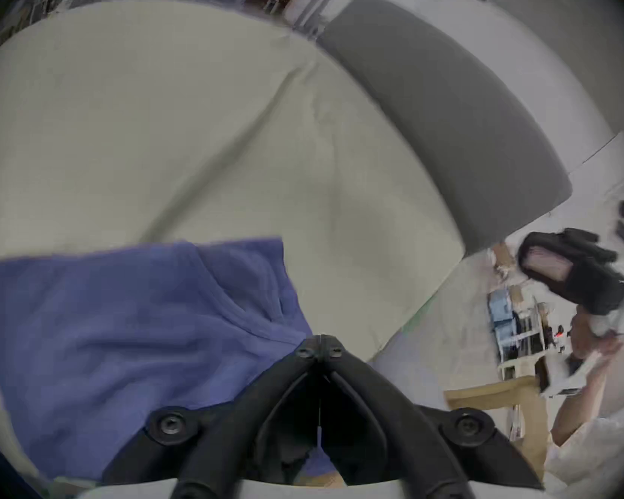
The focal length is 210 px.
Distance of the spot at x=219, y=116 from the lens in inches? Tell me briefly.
About 12.3 inches.
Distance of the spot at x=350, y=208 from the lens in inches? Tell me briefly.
About 16.9 inches.
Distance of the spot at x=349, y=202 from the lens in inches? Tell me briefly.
About 17.1 inches.
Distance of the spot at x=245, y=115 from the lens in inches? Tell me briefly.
About 13.9 inches.
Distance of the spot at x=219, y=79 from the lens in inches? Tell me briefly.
About 14.2 inches.
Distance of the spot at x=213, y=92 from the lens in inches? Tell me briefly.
About 13.0 inches.
